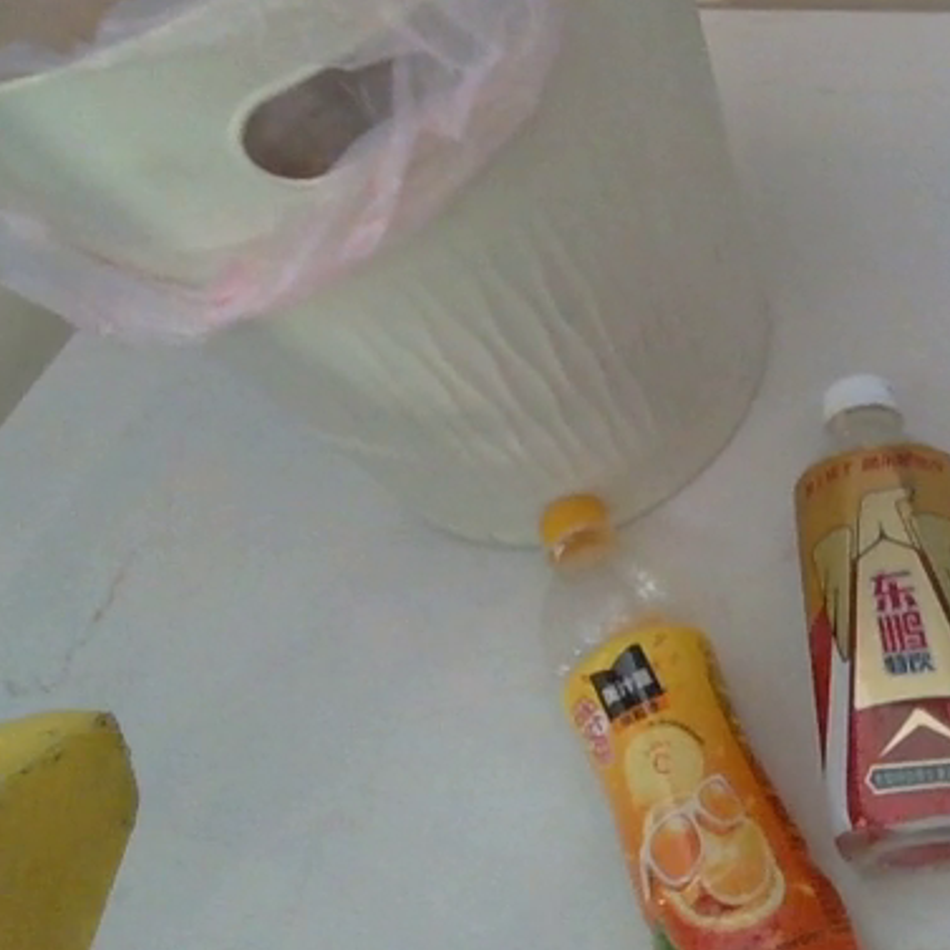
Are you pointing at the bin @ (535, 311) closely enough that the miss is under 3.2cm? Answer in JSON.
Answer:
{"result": false}
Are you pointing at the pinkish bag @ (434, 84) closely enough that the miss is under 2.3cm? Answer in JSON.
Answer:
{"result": false}
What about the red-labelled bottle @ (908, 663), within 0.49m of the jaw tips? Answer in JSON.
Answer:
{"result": true}
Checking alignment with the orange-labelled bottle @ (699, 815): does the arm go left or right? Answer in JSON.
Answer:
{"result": "right"}
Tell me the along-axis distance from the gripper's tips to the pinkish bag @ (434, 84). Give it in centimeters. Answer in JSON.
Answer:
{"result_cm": 18.2}
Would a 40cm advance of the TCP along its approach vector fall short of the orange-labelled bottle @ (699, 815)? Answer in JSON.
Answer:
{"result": false}
